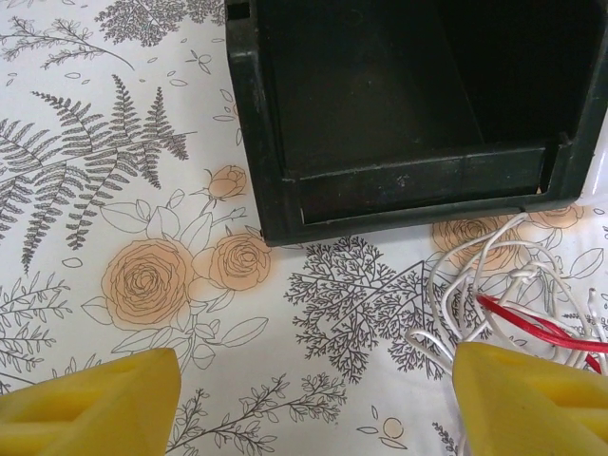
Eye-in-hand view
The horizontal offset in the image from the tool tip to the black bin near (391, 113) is 4.1cm right.
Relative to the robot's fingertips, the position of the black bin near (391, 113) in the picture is higher.
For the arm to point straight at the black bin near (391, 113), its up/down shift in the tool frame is 4.3cm up.
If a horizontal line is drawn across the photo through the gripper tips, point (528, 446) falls below it.
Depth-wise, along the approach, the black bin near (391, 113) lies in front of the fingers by 12.5cm.
